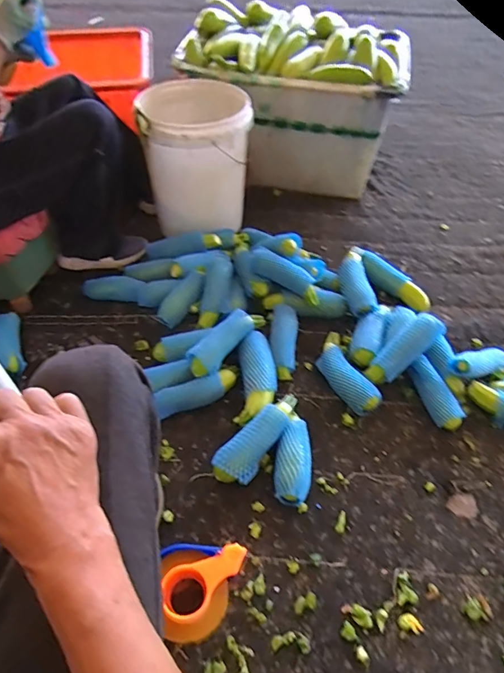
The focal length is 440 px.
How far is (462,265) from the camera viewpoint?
137.2cm

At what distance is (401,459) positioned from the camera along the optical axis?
3.096 feet

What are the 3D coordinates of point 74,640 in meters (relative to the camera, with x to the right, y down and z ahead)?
(-0.121, 0.207, 0.279)

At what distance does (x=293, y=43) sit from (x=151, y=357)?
3.522 feet

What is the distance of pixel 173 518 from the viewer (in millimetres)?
831

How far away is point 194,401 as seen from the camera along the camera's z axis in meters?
1.010

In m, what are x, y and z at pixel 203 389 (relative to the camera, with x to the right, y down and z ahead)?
(-0.117, 0.126, 1.014)

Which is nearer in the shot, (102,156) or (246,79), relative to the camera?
(102,156)

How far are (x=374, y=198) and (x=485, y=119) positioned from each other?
85.6 centimetres

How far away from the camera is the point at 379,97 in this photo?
1339 mm

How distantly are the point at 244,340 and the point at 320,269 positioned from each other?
0.987ft

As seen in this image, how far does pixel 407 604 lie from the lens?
0.748 metres

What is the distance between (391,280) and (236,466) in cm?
71.9

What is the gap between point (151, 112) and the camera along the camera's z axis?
1.431 m

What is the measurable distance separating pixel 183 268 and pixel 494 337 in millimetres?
856

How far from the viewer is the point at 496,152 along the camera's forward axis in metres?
1.836

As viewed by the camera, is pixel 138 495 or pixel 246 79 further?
pixel 246 79

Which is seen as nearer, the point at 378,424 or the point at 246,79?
the point at 378,424

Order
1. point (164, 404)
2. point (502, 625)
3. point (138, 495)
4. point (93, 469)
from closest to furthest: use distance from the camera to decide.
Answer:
1. point (93, 469)
2. point (138, 495)
3. point (502, 625)
4. point (164, 404)

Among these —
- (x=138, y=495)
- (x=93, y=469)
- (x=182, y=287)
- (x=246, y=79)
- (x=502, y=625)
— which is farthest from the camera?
(x=246, y=79)

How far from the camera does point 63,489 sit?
0.320 meters

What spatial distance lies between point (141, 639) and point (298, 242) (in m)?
1.047

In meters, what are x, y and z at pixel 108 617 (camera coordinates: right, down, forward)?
(-0.102, 0.199, 0.292)
